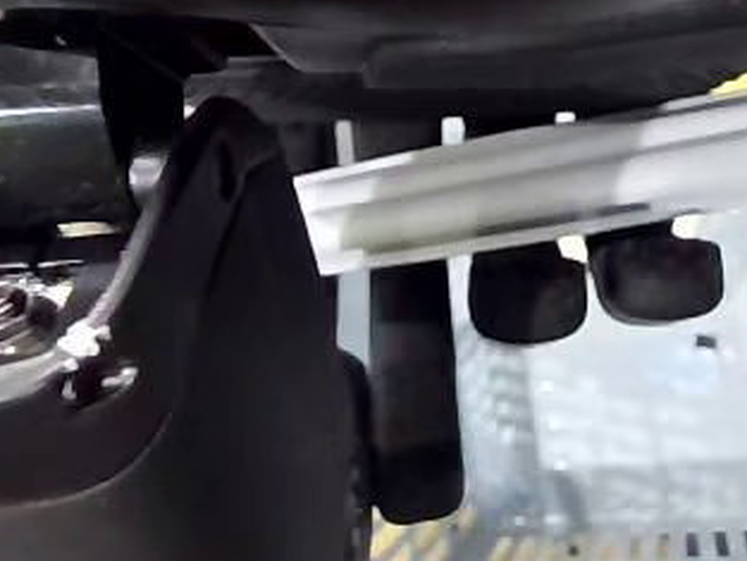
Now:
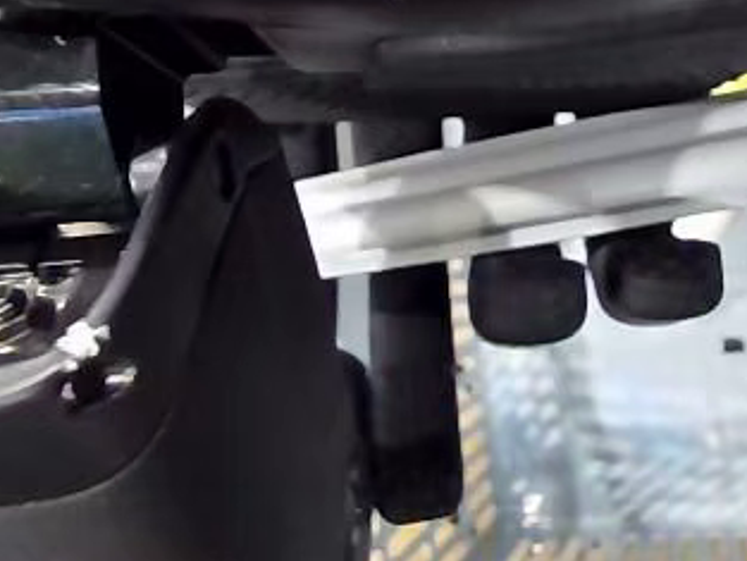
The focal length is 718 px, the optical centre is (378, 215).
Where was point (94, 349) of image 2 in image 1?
on the gripper
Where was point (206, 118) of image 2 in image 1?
on the gripper
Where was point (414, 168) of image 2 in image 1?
moved
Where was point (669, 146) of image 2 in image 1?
moved
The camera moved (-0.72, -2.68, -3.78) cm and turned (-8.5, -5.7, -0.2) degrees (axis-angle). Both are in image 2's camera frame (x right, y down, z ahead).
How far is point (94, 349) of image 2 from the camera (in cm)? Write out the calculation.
In image 1: it moves with the camera, so can't triangulate
Depth: about 5.1 cm
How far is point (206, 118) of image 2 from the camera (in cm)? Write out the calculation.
In image 1: it moves with the camera, so can't triangulate
Depth: about 6.7 cm
